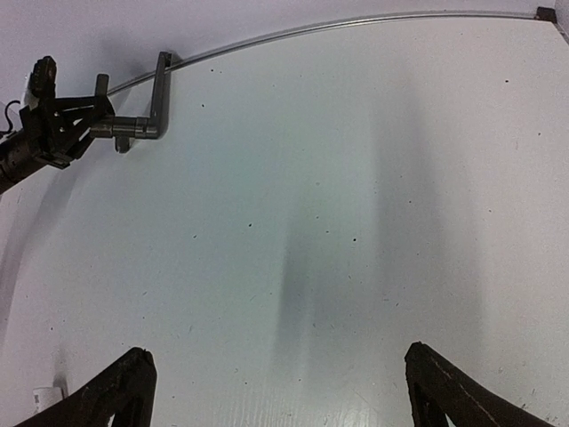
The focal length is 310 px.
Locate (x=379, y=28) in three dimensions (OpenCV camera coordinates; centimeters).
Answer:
(12.2, -22.4, 30.9)

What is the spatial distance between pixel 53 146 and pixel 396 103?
362 millimetres

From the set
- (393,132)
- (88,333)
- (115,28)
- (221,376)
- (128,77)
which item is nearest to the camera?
(221,376)

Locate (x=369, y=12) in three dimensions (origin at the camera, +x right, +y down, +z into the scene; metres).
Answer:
(0.125, -0.275, 0.344)

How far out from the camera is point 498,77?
0.231 metres

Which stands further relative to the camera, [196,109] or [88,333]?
[196,109]

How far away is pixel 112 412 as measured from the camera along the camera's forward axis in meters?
0.066

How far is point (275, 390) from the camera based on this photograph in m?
0.201

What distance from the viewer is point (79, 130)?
0.290 m

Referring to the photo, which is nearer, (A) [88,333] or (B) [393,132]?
(B) [393,132]

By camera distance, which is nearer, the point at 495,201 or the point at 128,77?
the point at 495,201

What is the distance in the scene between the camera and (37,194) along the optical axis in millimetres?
457

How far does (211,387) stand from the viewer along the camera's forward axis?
0.218m

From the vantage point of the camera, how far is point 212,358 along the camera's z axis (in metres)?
0.227

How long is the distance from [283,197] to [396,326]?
0.140m

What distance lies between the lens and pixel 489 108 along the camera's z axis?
0.224m

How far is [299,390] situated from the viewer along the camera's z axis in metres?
0.196

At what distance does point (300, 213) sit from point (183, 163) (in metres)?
0.154

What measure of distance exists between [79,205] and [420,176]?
1.405 ft

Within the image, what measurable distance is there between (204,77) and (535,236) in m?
0.412

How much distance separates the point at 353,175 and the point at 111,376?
0.732ft

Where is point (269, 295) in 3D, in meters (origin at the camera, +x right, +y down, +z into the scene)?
(-0.006, 0.063, 0.233)

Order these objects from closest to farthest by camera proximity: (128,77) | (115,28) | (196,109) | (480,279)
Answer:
(480,279)
(196,109)
(115,28)
(128,77)
